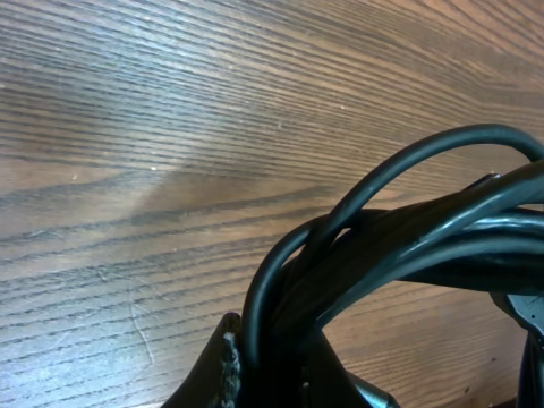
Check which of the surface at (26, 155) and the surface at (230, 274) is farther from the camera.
The surface at (230, 274), it's more distant.

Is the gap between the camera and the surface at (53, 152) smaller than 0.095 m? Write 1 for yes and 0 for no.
0

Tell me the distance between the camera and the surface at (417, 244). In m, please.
It's roughly 0.076 m from the lens.

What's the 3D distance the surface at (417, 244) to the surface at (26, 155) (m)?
Approximately 0.150 m.

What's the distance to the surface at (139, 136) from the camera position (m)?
It's 0.166 m away.

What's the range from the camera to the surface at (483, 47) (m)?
Roughly 0.258 m from the viewpoint.

